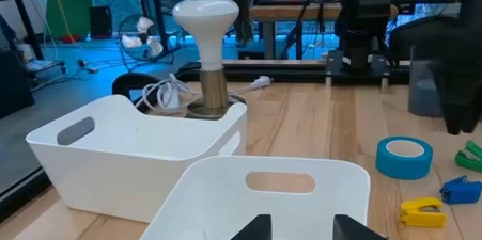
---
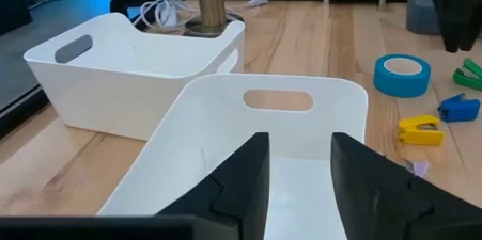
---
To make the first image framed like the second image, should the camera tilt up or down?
down
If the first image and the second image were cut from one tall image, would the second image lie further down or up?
down
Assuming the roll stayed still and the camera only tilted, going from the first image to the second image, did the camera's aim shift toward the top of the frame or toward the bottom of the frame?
toward the bottom of the frame
